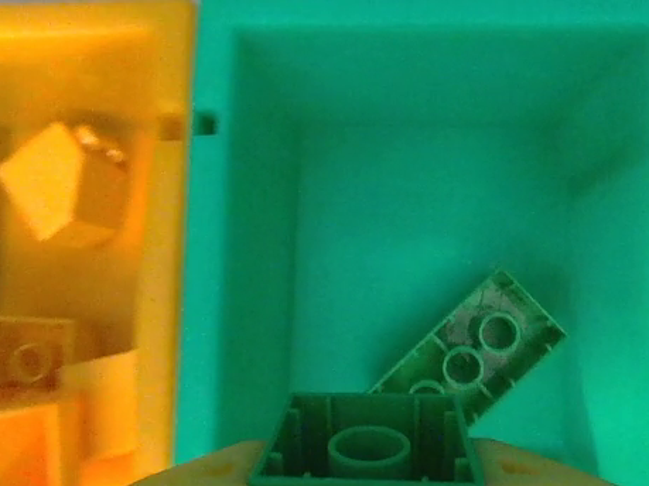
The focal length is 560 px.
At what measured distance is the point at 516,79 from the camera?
0.525ft

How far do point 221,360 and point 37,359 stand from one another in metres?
0.101

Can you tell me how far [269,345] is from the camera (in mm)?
174

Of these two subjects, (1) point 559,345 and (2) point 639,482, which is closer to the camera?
(2) point 639,482

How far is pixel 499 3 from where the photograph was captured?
0.133m

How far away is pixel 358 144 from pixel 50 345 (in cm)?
13.2

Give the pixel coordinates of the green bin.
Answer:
(248, 204)

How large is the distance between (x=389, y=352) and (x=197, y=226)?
0.094m

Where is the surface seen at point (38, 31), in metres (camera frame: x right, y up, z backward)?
(-0.076, 0.056, -0.154)

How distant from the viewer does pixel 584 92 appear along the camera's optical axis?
0.531 feet

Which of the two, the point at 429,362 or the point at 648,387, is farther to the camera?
the point at 429,362

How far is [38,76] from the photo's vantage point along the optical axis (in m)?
0.179

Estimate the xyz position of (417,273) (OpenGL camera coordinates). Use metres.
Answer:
(0.034, -0.011, -0.201)

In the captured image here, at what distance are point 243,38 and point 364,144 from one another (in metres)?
0.075

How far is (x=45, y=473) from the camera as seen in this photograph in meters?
0.160

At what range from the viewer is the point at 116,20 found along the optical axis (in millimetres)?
149

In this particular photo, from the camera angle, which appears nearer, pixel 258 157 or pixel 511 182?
pixel 258 157

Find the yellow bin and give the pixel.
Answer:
[50, 36]

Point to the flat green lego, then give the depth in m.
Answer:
(480, 346), 0.177 m

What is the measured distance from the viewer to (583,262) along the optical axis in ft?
0.559
